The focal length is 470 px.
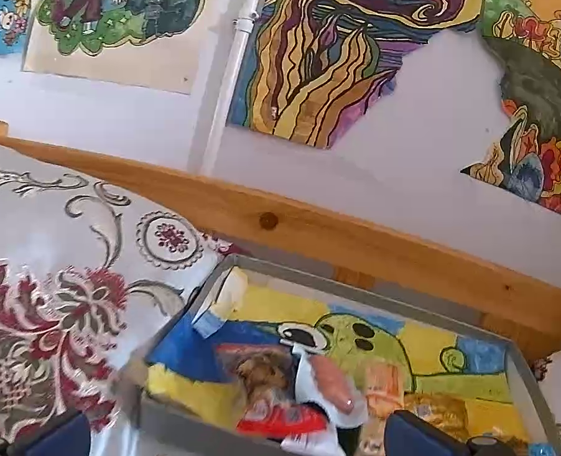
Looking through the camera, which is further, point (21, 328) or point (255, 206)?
point (255, 206)

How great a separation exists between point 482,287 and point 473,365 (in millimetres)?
89

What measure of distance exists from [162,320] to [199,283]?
2.76 inches

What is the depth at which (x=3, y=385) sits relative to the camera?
258mm

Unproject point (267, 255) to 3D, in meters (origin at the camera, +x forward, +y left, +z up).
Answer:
(0.517, 0.014, -0.031)

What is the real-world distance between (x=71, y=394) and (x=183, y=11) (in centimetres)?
47.8

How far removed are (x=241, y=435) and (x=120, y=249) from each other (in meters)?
0.193

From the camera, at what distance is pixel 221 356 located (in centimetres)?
37.1

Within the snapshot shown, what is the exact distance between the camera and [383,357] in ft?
1.493

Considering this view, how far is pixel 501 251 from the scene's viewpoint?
21.96 inches

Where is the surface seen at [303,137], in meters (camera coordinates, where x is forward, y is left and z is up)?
(0.560, -0.029, 0.112)

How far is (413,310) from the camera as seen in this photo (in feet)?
1.671

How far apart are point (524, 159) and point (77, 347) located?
21.74 inches

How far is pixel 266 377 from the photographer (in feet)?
1.047

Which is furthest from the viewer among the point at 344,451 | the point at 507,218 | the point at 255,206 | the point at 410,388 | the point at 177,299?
the point at 507,218

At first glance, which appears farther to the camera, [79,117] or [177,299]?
[79,117]

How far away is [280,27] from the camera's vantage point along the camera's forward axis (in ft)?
1.766

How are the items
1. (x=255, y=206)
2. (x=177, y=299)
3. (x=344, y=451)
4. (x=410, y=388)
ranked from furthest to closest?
(x=255, y=206), (x=410, y=388), (x=177, y=299), (x=344, y=451)

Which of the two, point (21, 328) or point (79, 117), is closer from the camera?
point (21, 328)

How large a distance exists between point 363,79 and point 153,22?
0.276m

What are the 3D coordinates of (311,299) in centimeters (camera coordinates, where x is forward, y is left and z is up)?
(51.1, -3.5, -7.9)

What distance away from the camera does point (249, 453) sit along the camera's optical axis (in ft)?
0.926

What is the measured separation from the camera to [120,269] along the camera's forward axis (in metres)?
0.367
